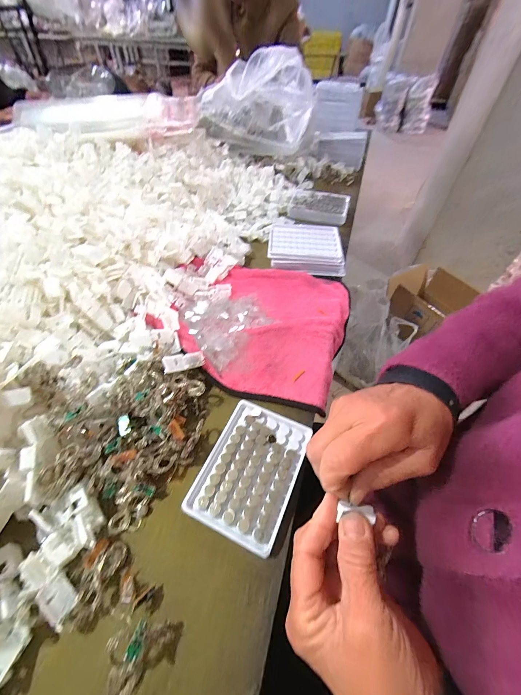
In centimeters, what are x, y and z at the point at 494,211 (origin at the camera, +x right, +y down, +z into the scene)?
(104.5, -60.6, 124.4)

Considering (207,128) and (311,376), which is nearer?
(311,376)

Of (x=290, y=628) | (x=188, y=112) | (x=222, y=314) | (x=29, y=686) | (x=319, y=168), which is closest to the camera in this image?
(x=290, y=628)

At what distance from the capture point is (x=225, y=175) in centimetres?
64.1

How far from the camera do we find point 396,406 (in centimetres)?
20.0

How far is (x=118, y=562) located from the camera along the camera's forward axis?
251 millimetres

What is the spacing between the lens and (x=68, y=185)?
1.416ft

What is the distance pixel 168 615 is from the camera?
23.5cm

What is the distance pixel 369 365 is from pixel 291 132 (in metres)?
0.831

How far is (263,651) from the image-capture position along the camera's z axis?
8.70 inches

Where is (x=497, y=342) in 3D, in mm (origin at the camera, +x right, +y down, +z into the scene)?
(224, -5, 263)

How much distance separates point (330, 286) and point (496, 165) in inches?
48.18

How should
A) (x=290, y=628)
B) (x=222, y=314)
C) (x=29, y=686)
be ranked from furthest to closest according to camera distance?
(x=222, y=314) → (x=29, y=686) → (x=290, y=628)

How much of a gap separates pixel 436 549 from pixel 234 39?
149.7cm

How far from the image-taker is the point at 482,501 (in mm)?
201

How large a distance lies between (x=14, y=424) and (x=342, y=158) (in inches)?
36.82

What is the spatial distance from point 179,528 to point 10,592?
0.138 m

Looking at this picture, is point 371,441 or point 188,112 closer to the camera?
point 371,441

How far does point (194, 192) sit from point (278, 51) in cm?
30.3

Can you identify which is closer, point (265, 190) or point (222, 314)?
point (222, 314)

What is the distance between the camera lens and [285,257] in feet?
1.620

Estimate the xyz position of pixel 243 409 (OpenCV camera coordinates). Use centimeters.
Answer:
(-2.0, 7.6, 34.2)

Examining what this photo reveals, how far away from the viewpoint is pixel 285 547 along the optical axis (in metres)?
0.263
